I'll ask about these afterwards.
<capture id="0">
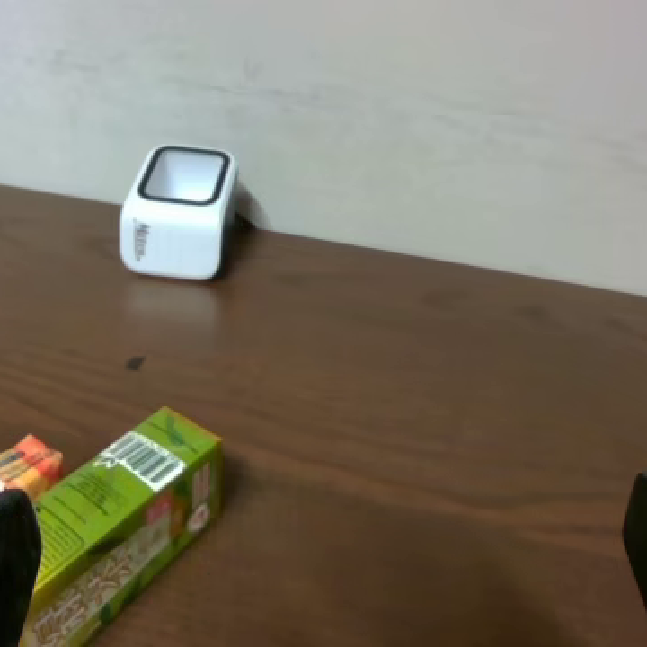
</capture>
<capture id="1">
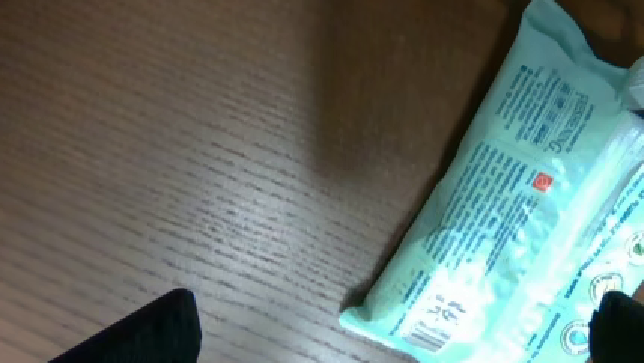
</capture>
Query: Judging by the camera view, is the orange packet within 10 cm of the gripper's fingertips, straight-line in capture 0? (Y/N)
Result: N.
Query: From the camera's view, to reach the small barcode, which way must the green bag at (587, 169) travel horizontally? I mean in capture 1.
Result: Left.
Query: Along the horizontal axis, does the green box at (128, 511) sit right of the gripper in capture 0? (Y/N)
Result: N.
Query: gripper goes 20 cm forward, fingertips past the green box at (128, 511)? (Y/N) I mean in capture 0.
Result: Y.
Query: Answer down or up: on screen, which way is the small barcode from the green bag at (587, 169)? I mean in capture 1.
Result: Down.
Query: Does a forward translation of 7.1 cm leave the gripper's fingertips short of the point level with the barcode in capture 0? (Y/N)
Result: Y.
